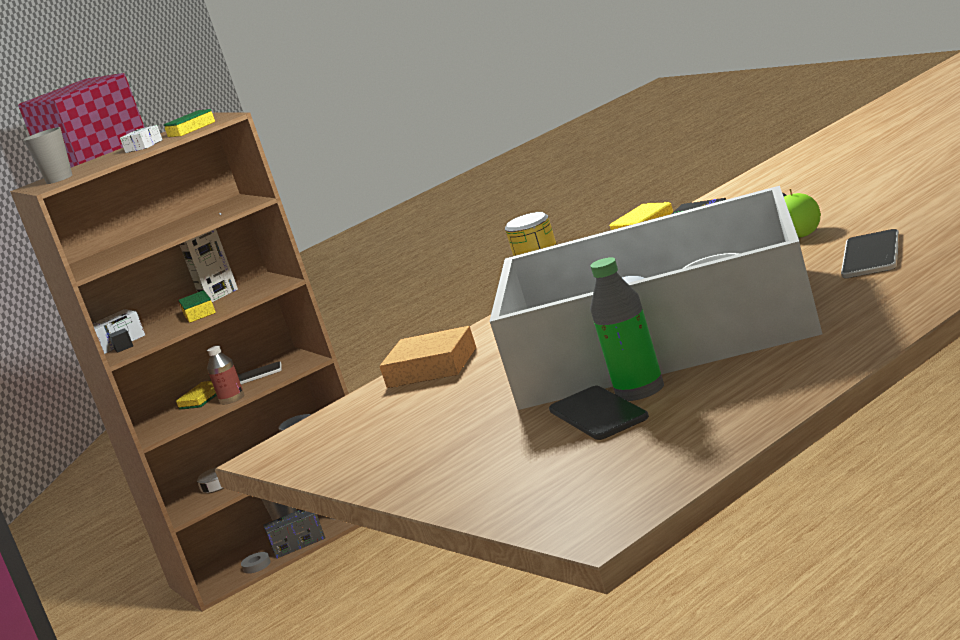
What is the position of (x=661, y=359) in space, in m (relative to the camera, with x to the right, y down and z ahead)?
(0.220, 0.048, 1.936)

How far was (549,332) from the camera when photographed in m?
1.937

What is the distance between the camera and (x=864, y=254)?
6.906 feet

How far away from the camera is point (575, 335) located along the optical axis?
76.20 inches

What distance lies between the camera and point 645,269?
2.160 meters

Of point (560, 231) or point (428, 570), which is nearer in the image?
point (428, 570)

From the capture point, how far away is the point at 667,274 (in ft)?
6.245

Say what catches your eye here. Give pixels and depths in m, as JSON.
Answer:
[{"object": "phone", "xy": [598, 412], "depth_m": 1.865}]

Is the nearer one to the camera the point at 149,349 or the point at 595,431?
the point at 595,431

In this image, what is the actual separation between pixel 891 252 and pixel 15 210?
3809 millimetres

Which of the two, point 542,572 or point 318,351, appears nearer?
point 542,572

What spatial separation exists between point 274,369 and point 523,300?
1.927 metres

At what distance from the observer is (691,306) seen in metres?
1.910

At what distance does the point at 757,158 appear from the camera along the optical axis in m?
6.312

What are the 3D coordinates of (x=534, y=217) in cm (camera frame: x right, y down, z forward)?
(8.0, -15.0, 233.9)

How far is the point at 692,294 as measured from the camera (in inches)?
75.02

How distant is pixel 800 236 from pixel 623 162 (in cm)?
469.5

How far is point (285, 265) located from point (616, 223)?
1.646 metres
